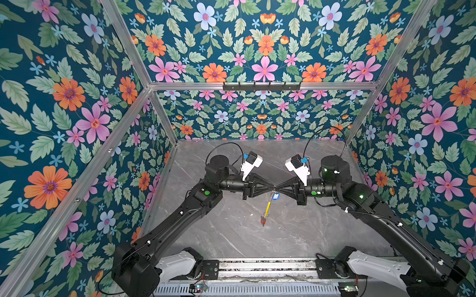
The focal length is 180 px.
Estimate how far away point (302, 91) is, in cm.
99.7
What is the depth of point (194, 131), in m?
1.206
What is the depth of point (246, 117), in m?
1.132
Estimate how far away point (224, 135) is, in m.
1.237
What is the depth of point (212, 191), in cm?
56.8
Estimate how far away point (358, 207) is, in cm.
46.4
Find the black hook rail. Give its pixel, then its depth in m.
(284, 87), 0.933 m
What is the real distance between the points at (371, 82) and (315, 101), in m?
0.285
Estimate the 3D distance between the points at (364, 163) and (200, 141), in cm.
105.4
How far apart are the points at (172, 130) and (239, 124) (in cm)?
44.5
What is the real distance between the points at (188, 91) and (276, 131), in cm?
58.7
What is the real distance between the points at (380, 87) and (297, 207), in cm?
75.6
